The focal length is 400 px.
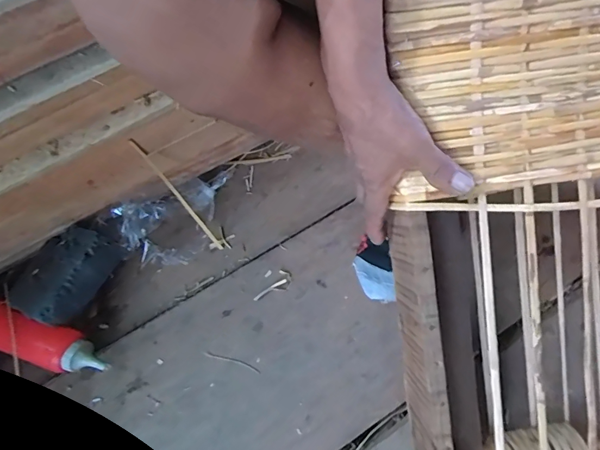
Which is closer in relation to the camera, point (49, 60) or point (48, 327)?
point (49, 60)

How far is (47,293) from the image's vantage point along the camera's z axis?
1.616 ft

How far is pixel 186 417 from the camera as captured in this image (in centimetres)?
49.4

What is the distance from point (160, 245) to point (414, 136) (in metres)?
0.41

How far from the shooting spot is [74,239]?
519 mm

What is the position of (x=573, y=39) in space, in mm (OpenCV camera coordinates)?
(203, -137, 283)

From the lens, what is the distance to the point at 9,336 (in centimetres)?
49.5

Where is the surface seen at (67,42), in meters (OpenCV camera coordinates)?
(-0.194, -0.153, 0.349)

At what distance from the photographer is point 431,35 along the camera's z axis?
0.29 metres

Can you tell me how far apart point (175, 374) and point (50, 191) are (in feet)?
0.84

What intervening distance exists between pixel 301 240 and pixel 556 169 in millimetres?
328

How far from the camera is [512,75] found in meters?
0.29

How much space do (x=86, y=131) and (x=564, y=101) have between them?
425 mm

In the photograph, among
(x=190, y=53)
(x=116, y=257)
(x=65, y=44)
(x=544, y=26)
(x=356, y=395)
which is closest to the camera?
(x=190, y=53)

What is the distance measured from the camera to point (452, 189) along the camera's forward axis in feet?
0.95

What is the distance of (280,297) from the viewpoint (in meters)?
0.53

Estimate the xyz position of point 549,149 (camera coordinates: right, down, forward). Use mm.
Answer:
(194, -59, 298)

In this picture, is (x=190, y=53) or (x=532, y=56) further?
(x=532, y=56)

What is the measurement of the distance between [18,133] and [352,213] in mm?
380

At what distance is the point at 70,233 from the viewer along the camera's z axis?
0.52 metres

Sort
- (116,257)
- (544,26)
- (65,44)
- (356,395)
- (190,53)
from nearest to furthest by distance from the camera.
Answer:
(190,53) → (544,26) → (65,44) → (356,395) → (116,257)

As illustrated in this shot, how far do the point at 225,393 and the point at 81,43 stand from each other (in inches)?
15.82
